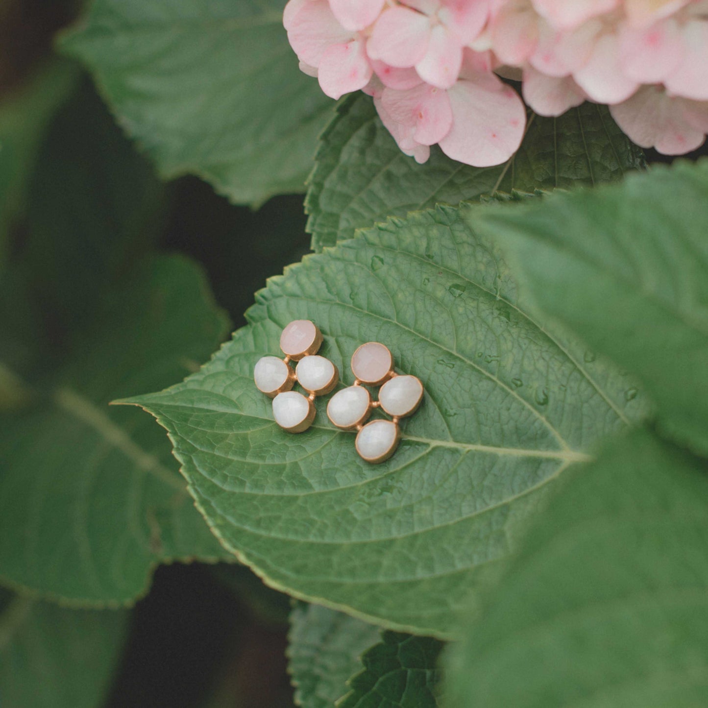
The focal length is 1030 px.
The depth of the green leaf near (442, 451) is 0.210 meters.
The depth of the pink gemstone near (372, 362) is 0.216 meters.
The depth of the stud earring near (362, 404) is 0.217 meters.
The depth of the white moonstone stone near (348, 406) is 0.217 meters.
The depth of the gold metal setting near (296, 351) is 0.220 meters.
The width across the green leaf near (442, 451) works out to 0.078 meters.
